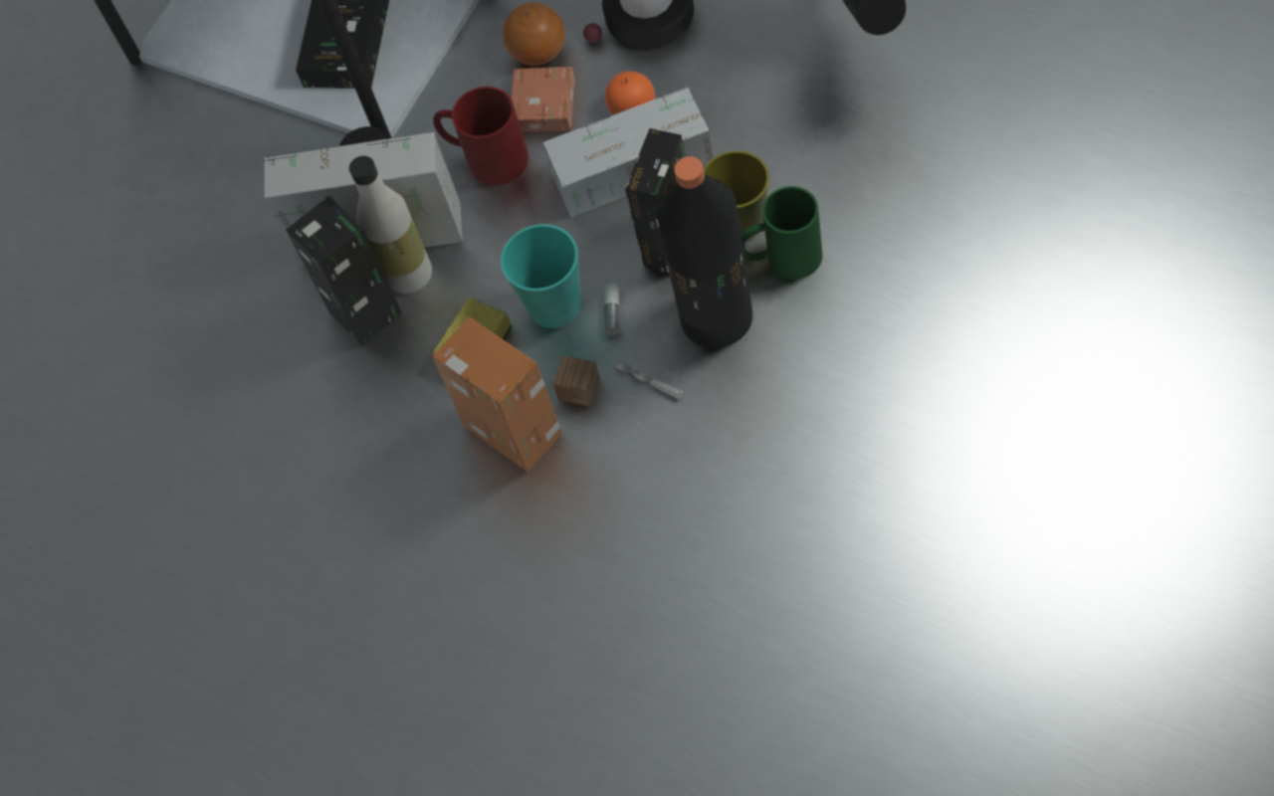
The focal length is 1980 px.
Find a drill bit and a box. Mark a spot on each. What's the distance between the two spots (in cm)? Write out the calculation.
Drill bit: pixel (650, 380), depth ≈ 233.1 cm
Box: pixel (543, 98), depth ≈ 252.6 cm
Gap across the image ≈ 38.6 cm
Depth gap = 252.6 − 233.1 = 19.5 cm
Straight-line distance = √(gap across the image² + depth gap²) = √(38.6² + 19.5²) = 43.2 cm
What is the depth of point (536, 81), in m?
2.540
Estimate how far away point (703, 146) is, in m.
2.442
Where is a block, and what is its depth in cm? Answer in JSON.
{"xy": [576, 380], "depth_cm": 231.0}
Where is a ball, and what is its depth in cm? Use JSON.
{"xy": [592, 32], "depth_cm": 257.1}
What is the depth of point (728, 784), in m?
2.101
